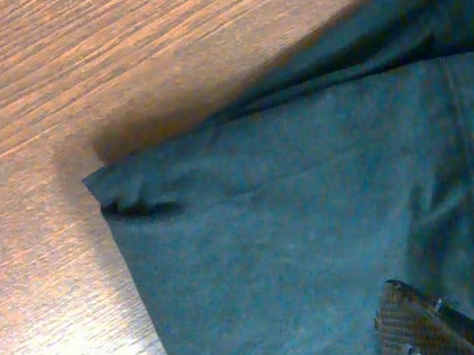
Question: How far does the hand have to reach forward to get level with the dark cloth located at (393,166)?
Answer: 12.0 cm

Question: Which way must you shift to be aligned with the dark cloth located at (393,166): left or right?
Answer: right

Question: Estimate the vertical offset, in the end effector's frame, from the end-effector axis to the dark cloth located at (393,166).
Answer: down by 2.7 cm

